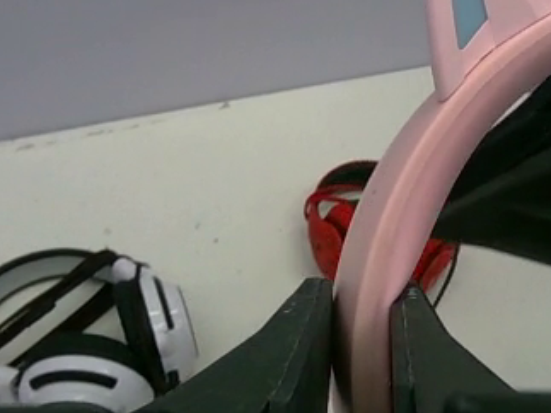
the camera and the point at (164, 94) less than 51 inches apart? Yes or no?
Yes
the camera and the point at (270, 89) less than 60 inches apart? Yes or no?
Yes
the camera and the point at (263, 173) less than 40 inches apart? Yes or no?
Yes
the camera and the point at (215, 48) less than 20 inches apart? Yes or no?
No
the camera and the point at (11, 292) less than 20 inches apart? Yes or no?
No
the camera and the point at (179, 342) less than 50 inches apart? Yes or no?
Yes
